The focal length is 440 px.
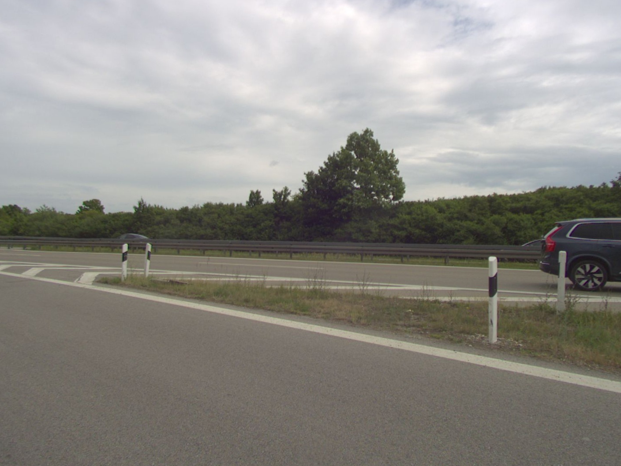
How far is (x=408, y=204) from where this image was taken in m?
43.8

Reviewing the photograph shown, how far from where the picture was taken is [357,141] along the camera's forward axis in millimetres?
44585

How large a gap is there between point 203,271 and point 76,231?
5026cm

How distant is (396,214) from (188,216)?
26.2m

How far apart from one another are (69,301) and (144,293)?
155 centimetres

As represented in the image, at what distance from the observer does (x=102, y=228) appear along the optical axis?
2235 inches

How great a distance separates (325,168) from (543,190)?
65.5 feet

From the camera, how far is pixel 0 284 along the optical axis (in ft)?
39.9

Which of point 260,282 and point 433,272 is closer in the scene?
point 260,282

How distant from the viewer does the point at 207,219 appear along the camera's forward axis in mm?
52110

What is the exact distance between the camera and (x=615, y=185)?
123 feet

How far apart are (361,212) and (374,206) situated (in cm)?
175

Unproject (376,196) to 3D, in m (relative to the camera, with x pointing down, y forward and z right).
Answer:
(-3.62, 44.74, 6.73)

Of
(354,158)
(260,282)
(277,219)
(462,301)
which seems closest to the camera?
(462,301)

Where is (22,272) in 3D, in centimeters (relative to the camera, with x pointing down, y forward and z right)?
(136, 1535, -1019)

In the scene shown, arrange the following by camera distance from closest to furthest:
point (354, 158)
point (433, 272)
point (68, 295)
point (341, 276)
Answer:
point (68, 295) < point (341, 276) < point (433, 272) < point (354, 158)

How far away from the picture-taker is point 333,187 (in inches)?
1746

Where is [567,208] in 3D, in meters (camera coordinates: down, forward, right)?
(-1.93, 36.20, 20.87)

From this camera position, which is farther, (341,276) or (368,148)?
(368,148)

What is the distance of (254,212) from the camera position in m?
50.8

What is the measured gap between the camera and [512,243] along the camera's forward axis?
1162 cm

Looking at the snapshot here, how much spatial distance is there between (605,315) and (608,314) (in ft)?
1.18

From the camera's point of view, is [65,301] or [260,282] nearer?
[65,301]
